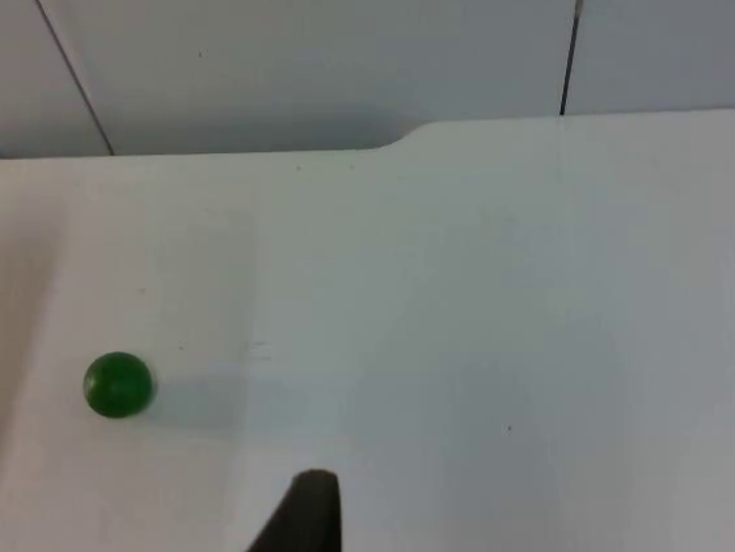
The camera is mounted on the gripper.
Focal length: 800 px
depth at the green ball seen at <118, 386>: 52.4 centimeters
depth at point <329, 160>: 67.7 centimeters
depth at point <8, 281>: 63.0 centimeters
depth at point <227, 324>: 58.7 centimeters
depth at point <8, 72>: 67.6 centimeters
depth at point <626, 243>: 59.8 centimeters
camera range to point <161, 484>: 51.6 centimeters
